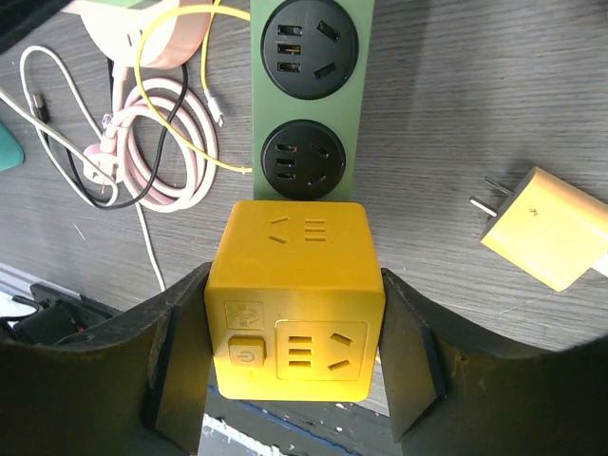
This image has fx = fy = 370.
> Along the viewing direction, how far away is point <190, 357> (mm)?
103 mm
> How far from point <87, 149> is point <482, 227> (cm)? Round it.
31 cm
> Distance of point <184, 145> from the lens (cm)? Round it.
28 cm
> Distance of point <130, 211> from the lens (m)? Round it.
0.37 m
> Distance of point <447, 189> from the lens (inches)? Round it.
8 in
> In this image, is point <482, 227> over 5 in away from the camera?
Yes
